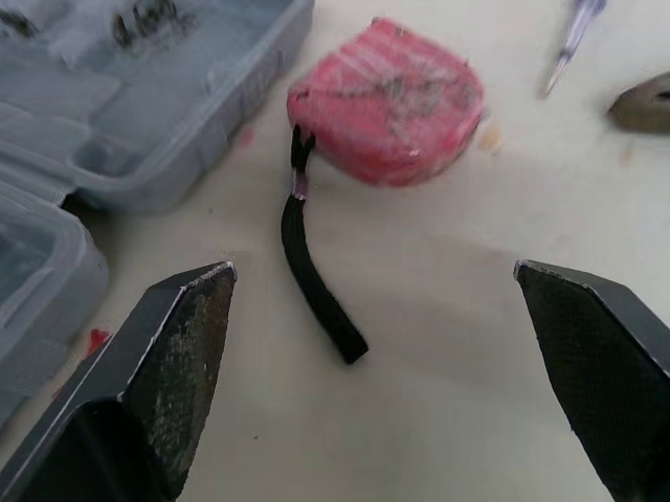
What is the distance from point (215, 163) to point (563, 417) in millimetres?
127

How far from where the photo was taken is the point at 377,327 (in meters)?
0.11

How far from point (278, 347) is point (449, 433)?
48 millimetres

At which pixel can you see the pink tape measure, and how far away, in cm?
(388, 98), 13.1 cm

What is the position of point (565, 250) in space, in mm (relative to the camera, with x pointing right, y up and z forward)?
(67, 1, 120)

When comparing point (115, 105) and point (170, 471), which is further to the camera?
point (115, 105)

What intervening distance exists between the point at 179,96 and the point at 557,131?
14.1 centimetres

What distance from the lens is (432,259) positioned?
121 mm

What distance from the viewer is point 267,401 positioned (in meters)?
0.10

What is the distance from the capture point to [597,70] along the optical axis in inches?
6.28

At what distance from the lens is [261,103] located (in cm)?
15.4

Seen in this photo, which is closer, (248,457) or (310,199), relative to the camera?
(248,457)

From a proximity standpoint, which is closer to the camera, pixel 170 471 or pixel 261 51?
pixel 170 471

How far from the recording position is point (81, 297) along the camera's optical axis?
10.3cm

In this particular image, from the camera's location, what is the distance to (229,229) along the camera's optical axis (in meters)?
0.13

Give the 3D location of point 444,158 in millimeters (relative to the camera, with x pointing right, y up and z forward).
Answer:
(33, 30, 127)

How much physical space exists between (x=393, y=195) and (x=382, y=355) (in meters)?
0.05

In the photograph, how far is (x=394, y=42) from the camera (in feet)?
0.47
